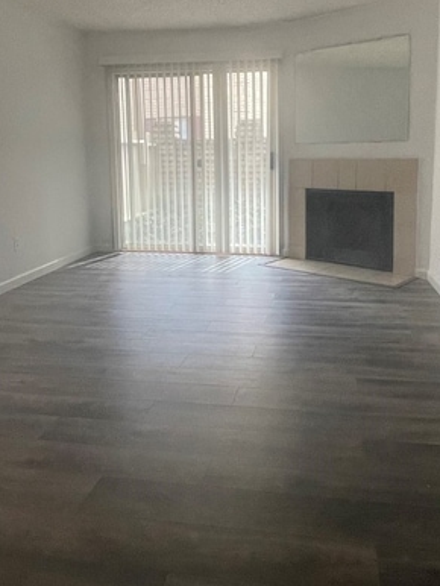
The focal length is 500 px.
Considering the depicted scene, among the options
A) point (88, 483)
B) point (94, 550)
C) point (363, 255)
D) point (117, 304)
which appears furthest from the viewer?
point (363, 255)

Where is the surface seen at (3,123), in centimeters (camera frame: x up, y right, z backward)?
(148, -184, -413)

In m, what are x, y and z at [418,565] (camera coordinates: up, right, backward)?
(-0.74, 0.56, -1.51)

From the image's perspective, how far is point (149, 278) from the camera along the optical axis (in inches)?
186

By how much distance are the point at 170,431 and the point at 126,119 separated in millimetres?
4179

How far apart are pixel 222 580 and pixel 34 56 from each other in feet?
14.8

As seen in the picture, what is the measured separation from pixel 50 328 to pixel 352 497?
239 centimetres

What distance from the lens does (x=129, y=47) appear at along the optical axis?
5.13 meters

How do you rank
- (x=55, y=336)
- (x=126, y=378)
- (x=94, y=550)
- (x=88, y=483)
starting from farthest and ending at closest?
(x=55, y=336) → (x=126, y=378) → (x=88, y=483) → (x=94, y=550)

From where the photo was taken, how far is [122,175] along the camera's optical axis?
5.62 meters

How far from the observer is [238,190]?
5400mm

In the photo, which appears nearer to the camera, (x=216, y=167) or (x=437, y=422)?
(x=437, y=422)

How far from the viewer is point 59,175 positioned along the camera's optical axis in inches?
200

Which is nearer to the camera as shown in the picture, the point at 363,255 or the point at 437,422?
the point at 437,422

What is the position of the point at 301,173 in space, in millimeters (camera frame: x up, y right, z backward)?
(1275, 848, -4976)

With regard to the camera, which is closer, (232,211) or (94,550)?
(94,550)

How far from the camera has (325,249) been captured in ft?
16.7

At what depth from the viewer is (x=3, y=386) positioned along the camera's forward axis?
2.70 meters

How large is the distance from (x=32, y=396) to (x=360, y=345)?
182cm

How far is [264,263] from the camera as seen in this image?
514 cm

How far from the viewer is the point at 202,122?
17.2ft

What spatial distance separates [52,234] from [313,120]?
289cm

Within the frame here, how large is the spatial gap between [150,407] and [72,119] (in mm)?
3857
